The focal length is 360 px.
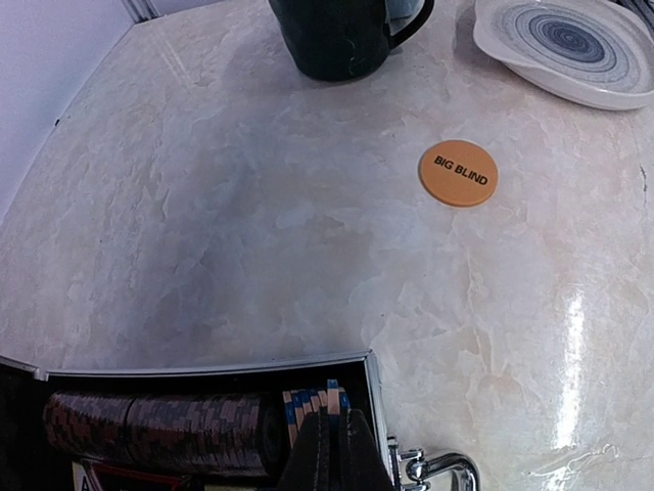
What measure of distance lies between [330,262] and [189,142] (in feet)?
0.53

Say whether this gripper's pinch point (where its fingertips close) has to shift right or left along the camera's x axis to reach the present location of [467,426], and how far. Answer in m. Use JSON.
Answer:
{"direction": "right", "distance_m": 0.066}

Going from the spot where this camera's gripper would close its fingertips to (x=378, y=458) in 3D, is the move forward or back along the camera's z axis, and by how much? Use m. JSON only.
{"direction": "back", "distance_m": 0.027}

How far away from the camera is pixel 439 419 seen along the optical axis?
154mm

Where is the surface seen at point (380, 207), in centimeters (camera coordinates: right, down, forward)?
(3.1, -2.3, 21.0)

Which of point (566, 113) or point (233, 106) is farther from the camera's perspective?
point (233, 106)

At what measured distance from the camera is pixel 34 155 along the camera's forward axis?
35.9 centimetres

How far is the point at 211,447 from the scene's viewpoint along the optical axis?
12.7 centimetres

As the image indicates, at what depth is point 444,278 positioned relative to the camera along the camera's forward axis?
0.603ft

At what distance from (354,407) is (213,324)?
0.10 metres

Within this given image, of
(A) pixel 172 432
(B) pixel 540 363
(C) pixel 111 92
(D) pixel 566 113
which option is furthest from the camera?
(C) pixel 111 92

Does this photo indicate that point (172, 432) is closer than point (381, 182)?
Yes

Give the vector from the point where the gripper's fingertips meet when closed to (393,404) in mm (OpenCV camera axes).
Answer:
(31, 26, 68)

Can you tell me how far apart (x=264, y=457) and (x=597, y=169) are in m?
0.25

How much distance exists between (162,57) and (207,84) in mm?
118

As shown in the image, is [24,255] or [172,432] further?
[24,255]

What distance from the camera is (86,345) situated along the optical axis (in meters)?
0.21

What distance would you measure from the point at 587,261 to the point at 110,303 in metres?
0.31

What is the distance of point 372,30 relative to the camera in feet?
0.74

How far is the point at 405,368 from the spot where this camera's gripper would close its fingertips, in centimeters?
8.3

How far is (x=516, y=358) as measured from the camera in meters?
0.16

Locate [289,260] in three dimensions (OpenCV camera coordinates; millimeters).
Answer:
(-22, 8, 207)

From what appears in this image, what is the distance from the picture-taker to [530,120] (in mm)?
216

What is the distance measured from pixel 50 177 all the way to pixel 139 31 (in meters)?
0.27

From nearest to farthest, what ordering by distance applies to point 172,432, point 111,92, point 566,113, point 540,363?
point 172,432 → point 540,363 → point 566,113 → point 111,92

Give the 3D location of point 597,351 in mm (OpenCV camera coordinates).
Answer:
(142, 55, 148)

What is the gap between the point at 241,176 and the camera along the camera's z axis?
0.792 ft
